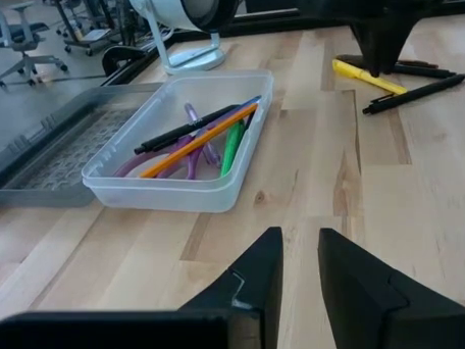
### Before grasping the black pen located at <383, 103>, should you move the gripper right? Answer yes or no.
Yes.

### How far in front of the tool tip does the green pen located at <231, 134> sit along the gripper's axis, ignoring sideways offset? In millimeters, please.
232 mm more.

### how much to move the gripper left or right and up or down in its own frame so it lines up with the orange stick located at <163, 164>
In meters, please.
In the gripper's own frame, pointing the fingers straight at the orange stick located at <163, 164> calls for a shift of 0.103 m left and 0.027 m down.

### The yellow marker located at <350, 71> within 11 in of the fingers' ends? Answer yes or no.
No.

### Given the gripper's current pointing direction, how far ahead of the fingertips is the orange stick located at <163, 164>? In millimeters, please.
Close to 177 mm.

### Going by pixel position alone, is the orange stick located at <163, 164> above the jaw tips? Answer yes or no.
Yes.

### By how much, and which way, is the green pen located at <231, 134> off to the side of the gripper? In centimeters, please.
4.9 cm left, approximately.

